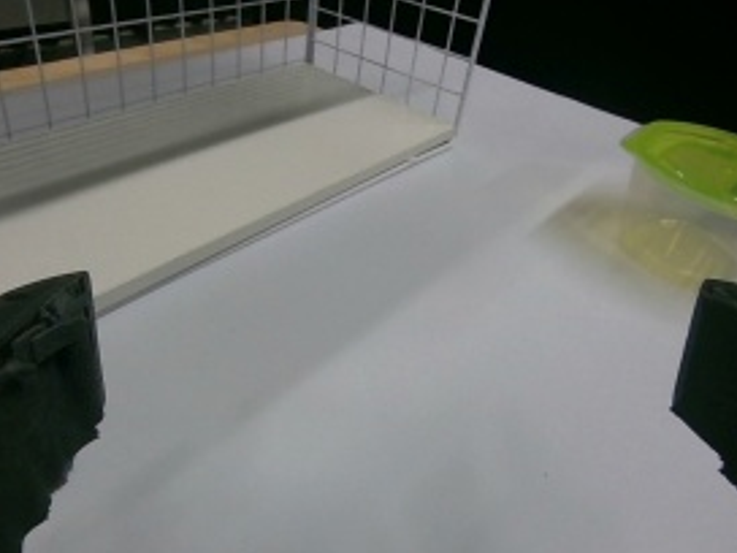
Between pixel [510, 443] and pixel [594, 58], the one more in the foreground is pixel [510, 443].
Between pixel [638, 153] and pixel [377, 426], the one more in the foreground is pixel [377, 426].
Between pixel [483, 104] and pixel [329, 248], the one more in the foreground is pixel [329, 248].
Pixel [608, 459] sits 23.9 centimetres from the camera.
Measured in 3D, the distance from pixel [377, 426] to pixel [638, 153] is 22.5 centimetres.
